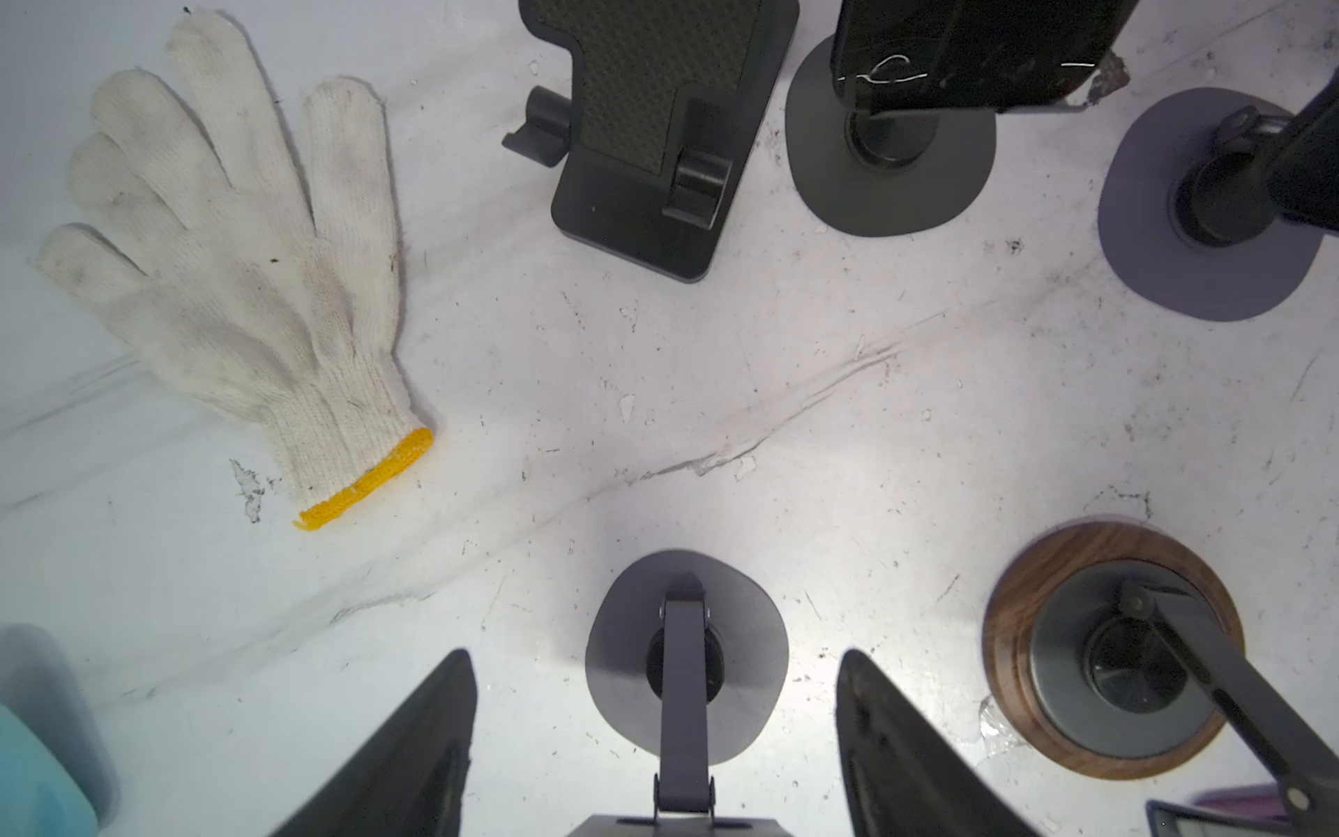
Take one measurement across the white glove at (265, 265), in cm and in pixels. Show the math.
Actual size ≈ 13.6 cm
Endpoints: (157, 374), (386, 144)
Size in the image = sqrt((386 - 157)^2 + (374 - 144)^2) = 325 px
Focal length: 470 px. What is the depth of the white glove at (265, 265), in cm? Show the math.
Depth = focal length * actual size / size in the image = 470 * 13.6 / 325 = 19.7 cm
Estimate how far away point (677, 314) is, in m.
0.199
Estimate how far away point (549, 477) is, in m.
0.203
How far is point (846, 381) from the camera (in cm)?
19.5
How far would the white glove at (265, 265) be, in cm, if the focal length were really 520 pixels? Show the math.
Depth = focal length * actual size / size in the image = 520 * 13.6 / 325 = 21.8 cm
